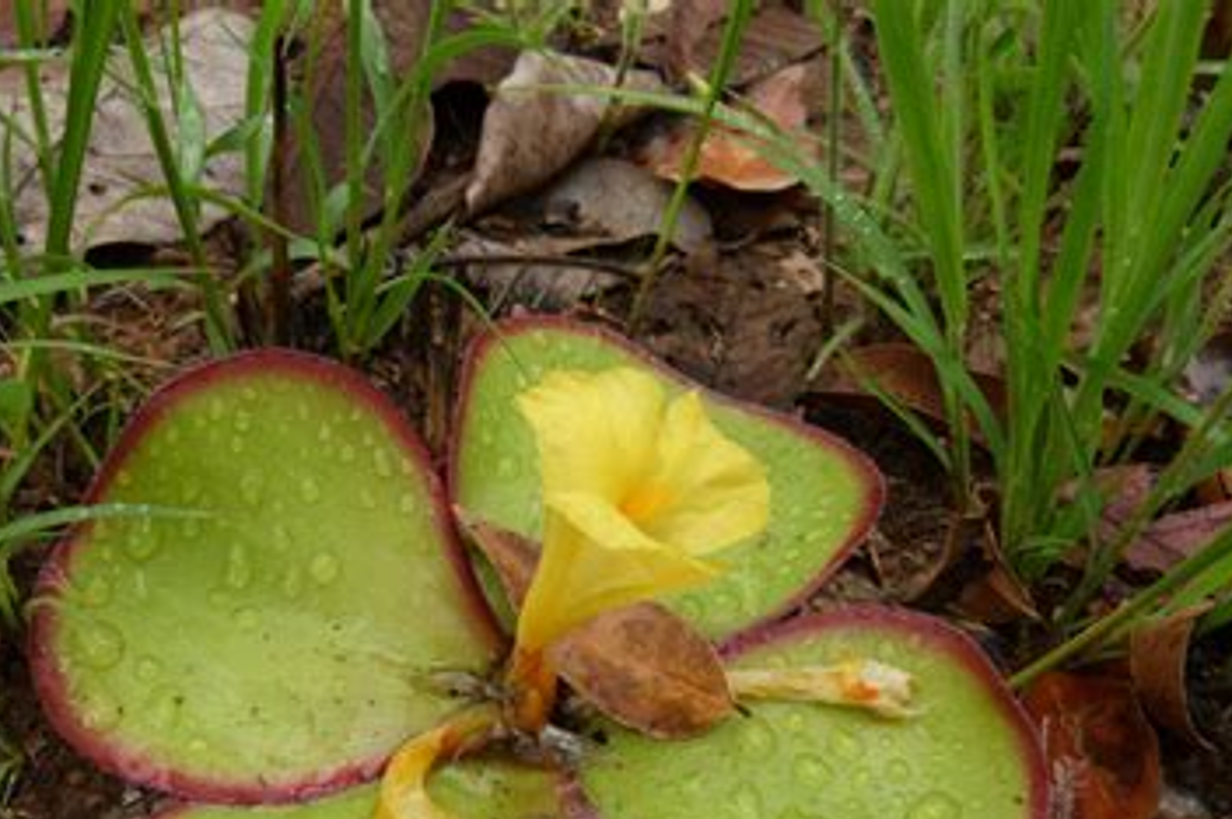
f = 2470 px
distance from camera to the twig at column 278, row 211 - 54.4 cm
